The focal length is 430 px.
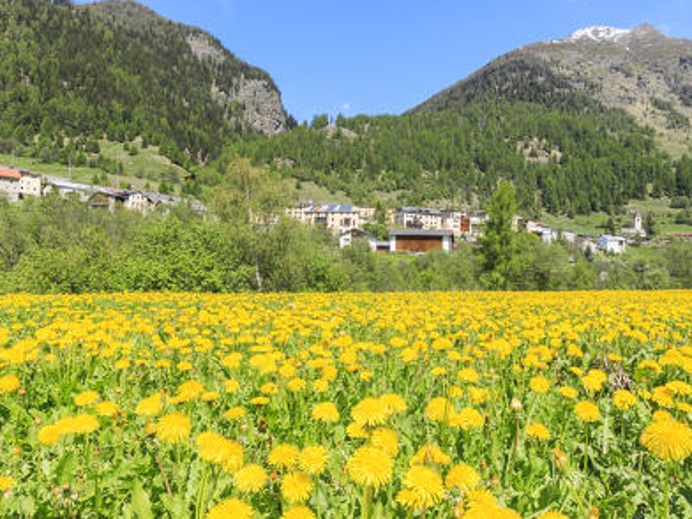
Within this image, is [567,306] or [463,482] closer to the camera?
[463,482]

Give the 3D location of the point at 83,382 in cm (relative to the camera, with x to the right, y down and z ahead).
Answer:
(-282, 135, 500)

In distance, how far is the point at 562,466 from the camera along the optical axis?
2252 millimetres

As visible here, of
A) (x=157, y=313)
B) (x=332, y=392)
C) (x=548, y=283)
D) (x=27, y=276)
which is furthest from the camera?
(x=548, y=283)

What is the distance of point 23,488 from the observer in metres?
2.82

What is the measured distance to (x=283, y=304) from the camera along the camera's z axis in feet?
41.6

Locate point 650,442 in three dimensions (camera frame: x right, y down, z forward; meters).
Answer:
(1.45, 0.87, 1.88)

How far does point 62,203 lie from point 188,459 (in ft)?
243

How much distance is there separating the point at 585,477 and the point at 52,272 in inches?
1176

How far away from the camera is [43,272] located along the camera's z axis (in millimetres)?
26233

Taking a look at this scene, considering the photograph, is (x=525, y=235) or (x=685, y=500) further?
(x=525, y=235)

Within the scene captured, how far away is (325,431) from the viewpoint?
12.3 ft

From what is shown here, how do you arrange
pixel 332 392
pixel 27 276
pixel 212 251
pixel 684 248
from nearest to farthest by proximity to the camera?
pixel 332 392
pixel 27 276
pixel 212 251
pixel 684 248

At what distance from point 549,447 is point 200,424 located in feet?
9.30

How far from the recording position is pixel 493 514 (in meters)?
1.41

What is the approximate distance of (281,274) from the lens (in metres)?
39.3

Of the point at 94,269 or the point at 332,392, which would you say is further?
the point at 94,269

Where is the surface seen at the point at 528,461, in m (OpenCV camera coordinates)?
(1.33, 1.46, 2.93)

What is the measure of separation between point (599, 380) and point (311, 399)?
2.70m

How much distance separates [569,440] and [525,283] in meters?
51.4

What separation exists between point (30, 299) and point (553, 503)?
14.3 meters

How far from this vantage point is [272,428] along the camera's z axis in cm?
376

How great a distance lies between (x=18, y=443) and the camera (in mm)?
3586
